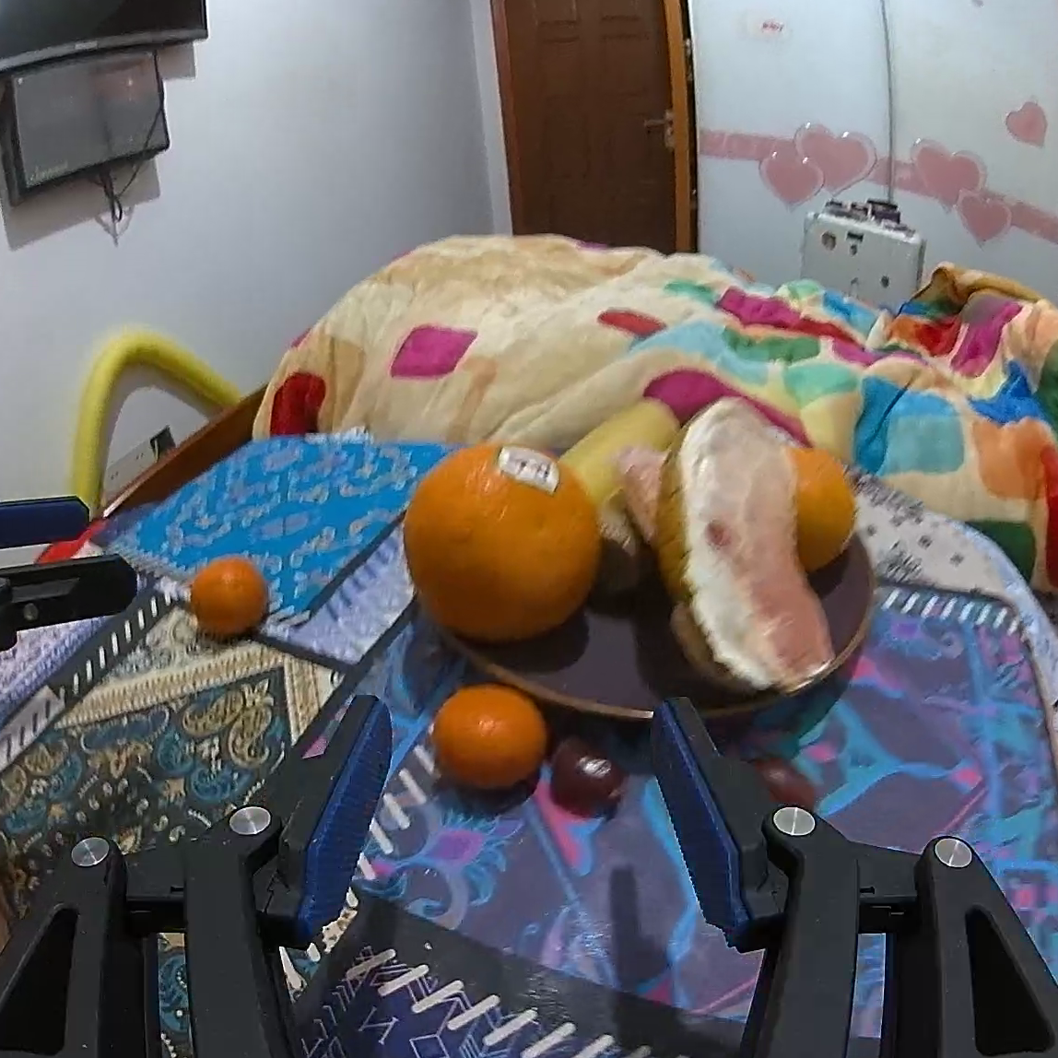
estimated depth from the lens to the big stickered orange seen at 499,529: 6.6 inches
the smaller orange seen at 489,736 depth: 6.2 inches
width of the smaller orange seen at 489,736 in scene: 1.3 inches
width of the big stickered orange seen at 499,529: 2.5 inches
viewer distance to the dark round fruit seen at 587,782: 6.2 inches
